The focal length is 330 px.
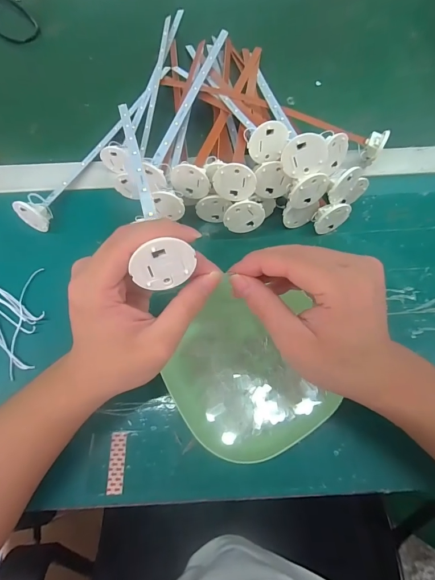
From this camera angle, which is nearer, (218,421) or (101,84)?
(218,421)

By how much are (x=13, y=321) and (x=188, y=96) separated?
1.009 feet

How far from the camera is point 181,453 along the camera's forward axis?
0.282m

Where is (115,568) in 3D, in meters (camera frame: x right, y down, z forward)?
(-0.124, 0.336, 0.425)

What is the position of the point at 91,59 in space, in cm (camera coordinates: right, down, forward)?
(-18.0, -33.2, 45.7)

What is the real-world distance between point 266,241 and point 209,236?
2.42 inches

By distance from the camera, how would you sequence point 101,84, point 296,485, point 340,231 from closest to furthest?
point 296,485
point 340,231
point 101,84

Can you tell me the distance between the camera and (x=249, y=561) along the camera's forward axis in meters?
0.403

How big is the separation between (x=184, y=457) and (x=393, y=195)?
334mm

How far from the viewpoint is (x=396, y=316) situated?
1.045 ft

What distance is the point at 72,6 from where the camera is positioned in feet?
1.654

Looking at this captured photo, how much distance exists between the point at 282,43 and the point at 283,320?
50.0 centimetres

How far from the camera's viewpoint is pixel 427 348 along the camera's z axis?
310mm

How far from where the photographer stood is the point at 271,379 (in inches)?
11.55

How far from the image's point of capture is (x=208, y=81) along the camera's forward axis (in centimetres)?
40.1

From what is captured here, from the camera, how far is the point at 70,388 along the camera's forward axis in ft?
0.715

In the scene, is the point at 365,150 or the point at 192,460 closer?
the point at 192,460

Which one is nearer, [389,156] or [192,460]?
[192,460]

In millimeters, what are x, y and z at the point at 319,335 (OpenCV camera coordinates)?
(60, 26, 201)

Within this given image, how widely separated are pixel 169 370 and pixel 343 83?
438mm

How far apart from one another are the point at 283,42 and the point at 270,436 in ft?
1.811

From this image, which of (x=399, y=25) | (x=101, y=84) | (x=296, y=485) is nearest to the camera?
(x=296, y=485)

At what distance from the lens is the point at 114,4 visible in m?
0.509
